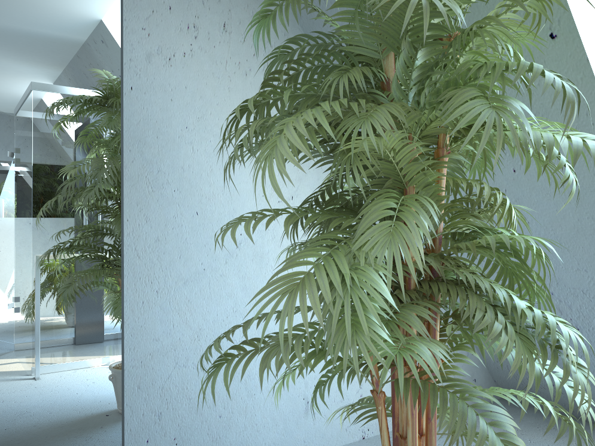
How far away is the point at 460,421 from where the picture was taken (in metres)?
1.03

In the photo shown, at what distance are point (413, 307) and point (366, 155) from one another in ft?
1.07

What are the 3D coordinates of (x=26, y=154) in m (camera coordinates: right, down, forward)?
(-0.91, -0.23, 1.78)

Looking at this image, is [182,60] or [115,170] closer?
[115,170]

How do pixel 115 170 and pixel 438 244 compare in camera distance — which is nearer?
pixel 438 244

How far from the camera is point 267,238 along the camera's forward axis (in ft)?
7.49

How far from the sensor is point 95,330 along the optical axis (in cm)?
189

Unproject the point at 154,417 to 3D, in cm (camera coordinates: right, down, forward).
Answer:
(-54, 73, 199)

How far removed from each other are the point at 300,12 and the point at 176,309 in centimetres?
119

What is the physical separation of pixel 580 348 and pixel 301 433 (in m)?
1.35

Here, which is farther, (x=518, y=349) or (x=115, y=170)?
(x=115, y=170)

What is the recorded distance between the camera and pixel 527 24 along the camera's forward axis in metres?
1.71

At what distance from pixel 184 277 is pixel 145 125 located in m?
0.60

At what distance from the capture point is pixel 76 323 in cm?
186

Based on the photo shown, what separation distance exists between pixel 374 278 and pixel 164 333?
51.7 inches

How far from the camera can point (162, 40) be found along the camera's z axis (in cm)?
204

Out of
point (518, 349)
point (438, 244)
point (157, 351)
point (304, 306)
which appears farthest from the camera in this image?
point (157, 351)

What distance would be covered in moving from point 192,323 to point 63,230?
597 millimetres

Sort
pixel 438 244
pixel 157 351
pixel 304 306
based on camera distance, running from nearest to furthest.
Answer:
pixel 304 306 < pixel 438 244 < pixel 157 351

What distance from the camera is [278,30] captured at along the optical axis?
92.1 inches

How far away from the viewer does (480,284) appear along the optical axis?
43.6 inches

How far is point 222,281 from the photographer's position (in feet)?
7.08

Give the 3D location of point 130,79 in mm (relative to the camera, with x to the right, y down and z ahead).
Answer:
(-619, -532, 1964)
